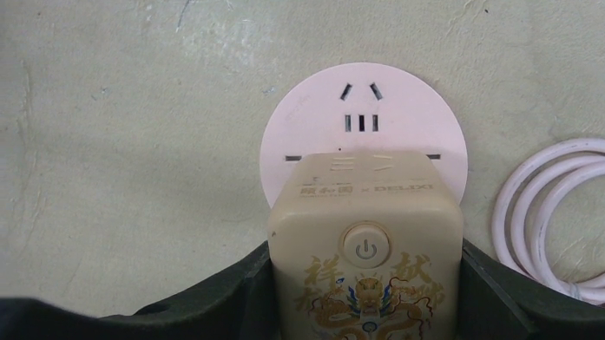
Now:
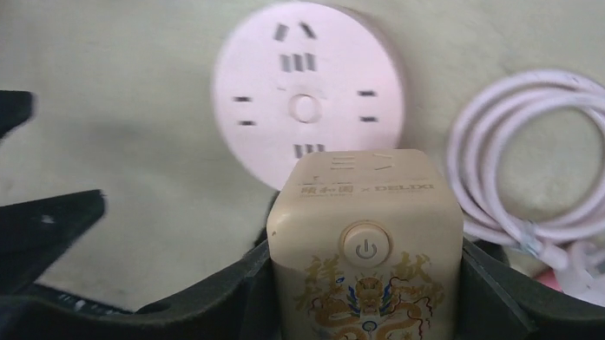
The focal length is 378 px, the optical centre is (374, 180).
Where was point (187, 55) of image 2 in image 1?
[217, 108]
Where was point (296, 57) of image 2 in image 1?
[360, 118]
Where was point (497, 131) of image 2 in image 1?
[546, 194]
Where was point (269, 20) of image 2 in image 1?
[336, 79]
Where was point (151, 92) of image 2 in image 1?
[167, 146]
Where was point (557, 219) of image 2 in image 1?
[598, 280]
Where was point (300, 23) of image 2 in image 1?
[369, 84]
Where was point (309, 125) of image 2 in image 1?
hidden
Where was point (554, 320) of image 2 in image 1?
on the gripper
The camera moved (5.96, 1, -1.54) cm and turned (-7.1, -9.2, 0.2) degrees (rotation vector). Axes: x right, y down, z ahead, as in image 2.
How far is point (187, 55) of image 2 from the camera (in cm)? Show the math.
In image 1: (217, 108)
Lens distortion: small
Corrected for the turn = (217, 108) rotated by (7.1, 9.2, -0.2) degrees = (280, 64)
Shift in x = 280 − 187 = 93 px
Pixels from centre = 280 − 374 = -94 px
Depth = (focal length × move right − pixels from centre × move ahead) / shift = (378 × 5.96 − (-94) × (-1.54)) / 93 = (2252.88 − 144.76) / 93 = 2108.12 / 93 = 22.7 cm
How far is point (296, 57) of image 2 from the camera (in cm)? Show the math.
In image 1: (360, 118)
Lens distortion: small
Corrected for the turn = (360, 118) rotated by (7.1, 9.2, -0.2) degrees = (421, 68)
Shift in x = 421 − 296 = 125 px
Pixels from centre = 421 − 374 = 47 px
Depth = (focal length × move right − pixels from centre × move ahead) / shift = (378 × 5.96 − 47 × (-1.54)) / 125 = (2252.88 − (-72.38)) / 125 = 2325.26 / 125 = 18.6 cm
